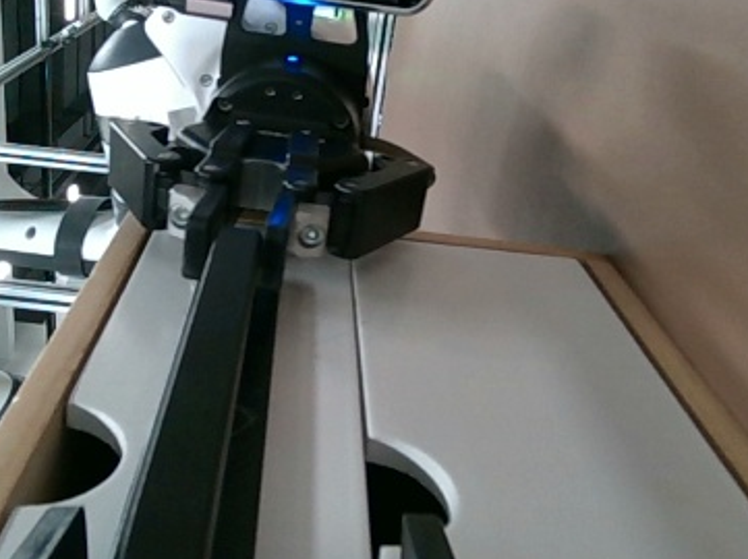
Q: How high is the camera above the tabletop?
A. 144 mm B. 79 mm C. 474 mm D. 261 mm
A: A. 144 mm
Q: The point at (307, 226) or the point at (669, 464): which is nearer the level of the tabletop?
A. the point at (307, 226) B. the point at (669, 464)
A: B. the point at (669, 464)
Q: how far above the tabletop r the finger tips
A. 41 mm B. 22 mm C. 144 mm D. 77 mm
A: C. 144 mm
